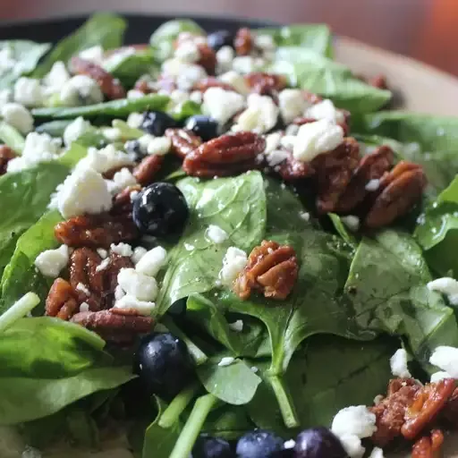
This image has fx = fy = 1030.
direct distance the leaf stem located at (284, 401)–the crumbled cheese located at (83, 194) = 7 cm
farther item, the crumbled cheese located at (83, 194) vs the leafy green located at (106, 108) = The leafy green
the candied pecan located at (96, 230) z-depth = 26 cm
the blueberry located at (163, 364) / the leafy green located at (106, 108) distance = 10 cm
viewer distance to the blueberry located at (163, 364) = 23 cm
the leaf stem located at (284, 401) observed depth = 23 cm
